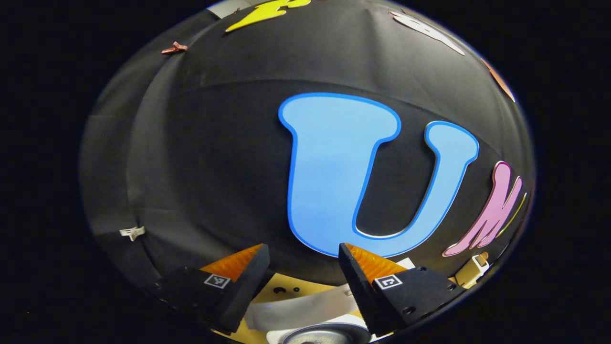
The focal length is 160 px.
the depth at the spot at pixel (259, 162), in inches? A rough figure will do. Close to 10 in.
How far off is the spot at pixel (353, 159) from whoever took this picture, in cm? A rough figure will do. 20 cm.
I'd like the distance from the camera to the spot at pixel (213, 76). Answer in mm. It's about 216 mm away.
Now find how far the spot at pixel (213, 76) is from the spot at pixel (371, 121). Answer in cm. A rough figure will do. 33 cm or so.
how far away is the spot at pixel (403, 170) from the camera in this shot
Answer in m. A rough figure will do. I'd estimate 0.19 m.
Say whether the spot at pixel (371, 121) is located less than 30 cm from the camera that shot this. yes
